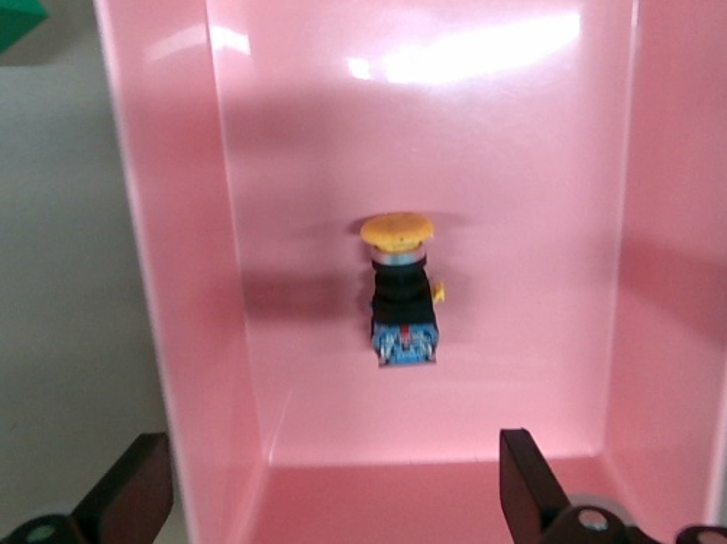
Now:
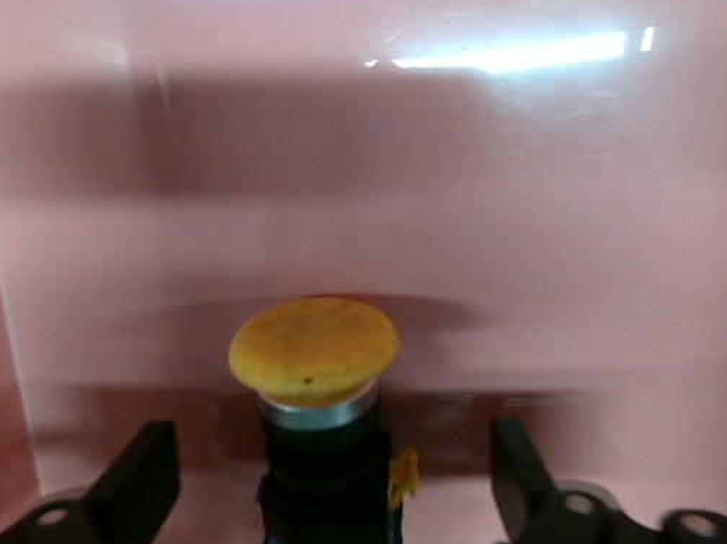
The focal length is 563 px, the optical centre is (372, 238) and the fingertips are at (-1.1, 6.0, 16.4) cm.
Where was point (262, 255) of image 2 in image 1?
[368, 192]
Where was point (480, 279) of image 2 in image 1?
[469, 201]
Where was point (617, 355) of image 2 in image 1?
[532, 236]
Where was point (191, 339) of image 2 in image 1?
[330, 240]
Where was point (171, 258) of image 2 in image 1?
[322, 194]
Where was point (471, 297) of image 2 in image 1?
[465, 210]
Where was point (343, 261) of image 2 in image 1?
[406, 194]
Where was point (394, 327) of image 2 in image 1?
[432, 224]
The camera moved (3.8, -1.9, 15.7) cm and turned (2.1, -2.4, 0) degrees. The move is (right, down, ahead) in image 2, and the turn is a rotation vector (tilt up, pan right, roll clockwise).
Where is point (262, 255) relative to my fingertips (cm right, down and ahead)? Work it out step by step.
In image 1: (368, 192)
Lens distortion: small
With the camera's turn undone = (368, 192) rotated by (-2.1, 2.4, 0) degrees = (392, 213)
Parallax in x = 392 - 262 = 130 px
Pixels from centre = 392 - 372 = 20 px
Depth = (focal length * move right - pixels from centre * move ahead) / parallax = (563 * 3.8 - 20 * 15.7) / 130 = (2139.4 - 314) / 130 = 1825.4 / 130 = 14.0 cm
Right of the camera = (x - centre x) * depth / focal length = (262 - 372) * 14.0 / 563 = -2.7 cm
Down from the camera = (y - centre y) * depth / focal length = (255 - 238) * 14.0 / 563 = 0.4 cm
Offset = (right, down, depth) - fingertips = (-2.7, 0.4, 14.0) - (-1.1, 6.0, 16.4) = (-1.6, -5.6, -2.4) cm
Would closing now pinch that exact spot? no
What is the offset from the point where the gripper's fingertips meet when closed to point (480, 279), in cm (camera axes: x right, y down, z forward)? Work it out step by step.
In image 1: (469, 201)
Lens distortion: small
With the camera's turn undone = (469, 201) rotated by (-2.1, 2.4, 0) degrees = (493, 221)
Parallax in y = 221 - 279 = -58 px
Pixels from centre = 221 - 238 = -17 px
Depth = (focal length * move down - pixels from centre * move ahead) / parallax = (563 * (-1.9) - (-17) * 15.7) / (-58) = (-1069.7 - (-266.9)) / (-58) = -802.8 / (-58) = 13.8 cm
Right of the camera = (x - centre x) * depth / focal length = (480 - 372) * 13.8 / 563 = 2.6 cm
Down from the camera = (y - centre y) * depth / focal length = (279 - 238) * 13.8 / 563 = 1.0 cm
Offset = (right, down, depth) - fingertips = (2.6, 1.0, 13.8) - (-1.1, 6.0, 16.4) = (3.7, -5.0, -2.6) cm
Would closing now pinch that exact spot? no
